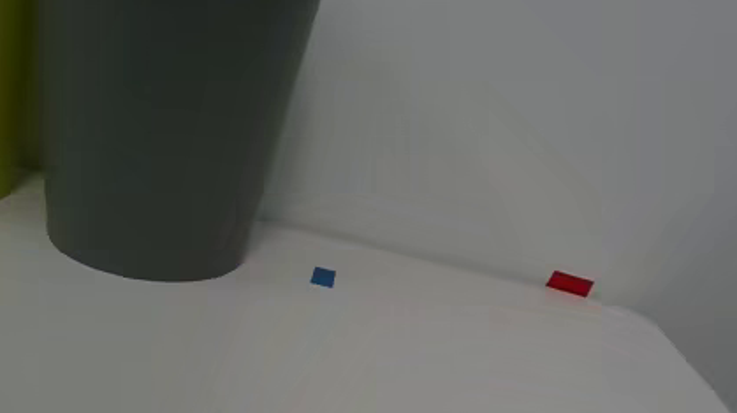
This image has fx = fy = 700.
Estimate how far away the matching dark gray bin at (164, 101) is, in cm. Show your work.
Real size ≈ 16.5 cm
Edges: (39, 78), (276, 139)
Size in pixels = √((276 − 39)² + (139 − 78)²) = 245 px
Depth = focal length × real size ÷ size in pixels = 700 × 16.5 ÷ 245 = 47.1 cm
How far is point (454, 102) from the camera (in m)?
0.629
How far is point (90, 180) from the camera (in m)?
0.469
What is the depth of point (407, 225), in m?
0.687
